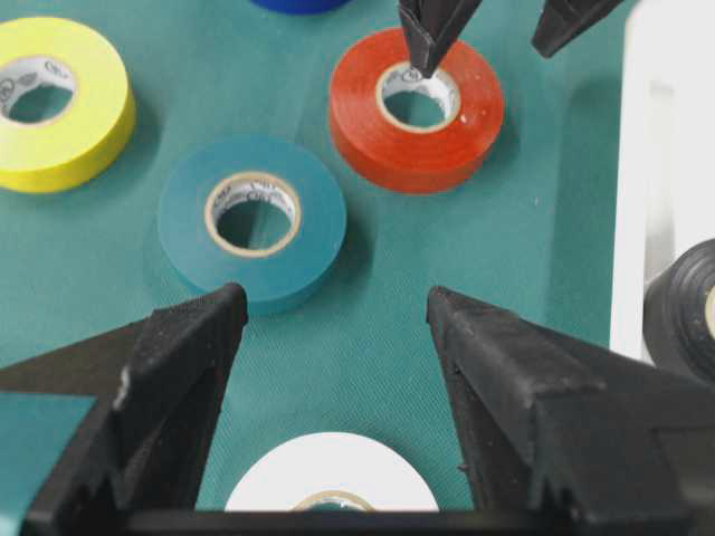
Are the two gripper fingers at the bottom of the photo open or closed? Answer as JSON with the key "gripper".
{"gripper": "open"}
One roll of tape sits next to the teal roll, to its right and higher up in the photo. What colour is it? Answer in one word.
Red
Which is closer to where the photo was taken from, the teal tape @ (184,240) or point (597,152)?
The teal tape @ (184,240) is closer.
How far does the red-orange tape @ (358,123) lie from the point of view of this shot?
Looks like 295 mm.
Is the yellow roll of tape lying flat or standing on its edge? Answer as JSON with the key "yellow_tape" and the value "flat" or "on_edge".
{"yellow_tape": "flat"}
